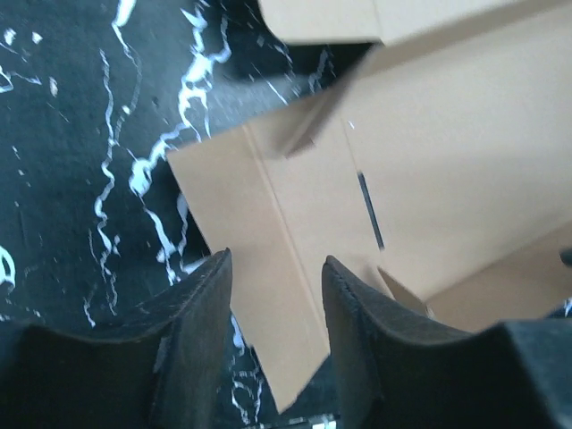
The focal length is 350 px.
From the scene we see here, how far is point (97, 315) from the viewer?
0.212 meters

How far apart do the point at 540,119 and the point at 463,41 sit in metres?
0.096

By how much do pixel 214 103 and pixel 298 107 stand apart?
0.171 ft

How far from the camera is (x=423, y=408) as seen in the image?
5.0 cm

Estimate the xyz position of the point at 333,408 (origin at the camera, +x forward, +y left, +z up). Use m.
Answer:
(0.276, -0.043, -0.152)

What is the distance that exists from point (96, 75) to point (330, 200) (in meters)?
0.158

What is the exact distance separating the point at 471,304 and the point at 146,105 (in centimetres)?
26.6

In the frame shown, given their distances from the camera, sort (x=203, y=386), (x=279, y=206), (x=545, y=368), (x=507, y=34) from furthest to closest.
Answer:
(x=507, y=34) > (x=279, y=206) > (x=203, y=386) > (x=545, y=368)

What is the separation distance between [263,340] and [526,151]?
0.830ft

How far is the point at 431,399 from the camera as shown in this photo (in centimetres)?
4.8

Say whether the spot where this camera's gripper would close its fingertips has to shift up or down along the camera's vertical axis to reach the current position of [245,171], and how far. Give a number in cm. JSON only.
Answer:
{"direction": "up", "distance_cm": 4.7}

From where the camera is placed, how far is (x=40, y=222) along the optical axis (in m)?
0.194

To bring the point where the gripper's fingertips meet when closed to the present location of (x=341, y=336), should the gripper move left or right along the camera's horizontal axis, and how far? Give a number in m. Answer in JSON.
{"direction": "right", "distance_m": 0.019}

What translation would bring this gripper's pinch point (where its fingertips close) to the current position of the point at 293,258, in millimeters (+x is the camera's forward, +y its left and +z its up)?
(90, -11, -10)

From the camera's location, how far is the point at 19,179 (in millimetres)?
188

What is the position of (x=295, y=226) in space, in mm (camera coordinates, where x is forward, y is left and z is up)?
(236, -11, -6)

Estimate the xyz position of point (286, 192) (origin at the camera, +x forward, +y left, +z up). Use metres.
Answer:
(0.230, -0.004, 0.016)

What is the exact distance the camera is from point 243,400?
250mm

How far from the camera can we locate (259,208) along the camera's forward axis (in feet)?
0.724

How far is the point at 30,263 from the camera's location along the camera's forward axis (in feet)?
0.646

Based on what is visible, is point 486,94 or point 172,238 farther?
point 486,94

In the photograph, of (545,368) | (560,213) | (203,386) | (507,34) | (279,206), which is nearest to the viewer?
(545,368)

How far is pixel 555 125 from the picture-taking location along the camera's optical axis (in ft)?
0.923

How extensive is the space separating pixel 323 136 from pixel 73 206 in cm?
15.6

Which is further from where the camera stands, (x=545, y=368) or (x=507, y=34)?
(x=507, y=34)

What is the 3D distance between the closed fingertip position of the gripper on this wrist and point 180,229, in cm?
9.0

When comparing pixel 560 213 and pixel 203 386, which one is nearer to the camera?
pixel 203 386
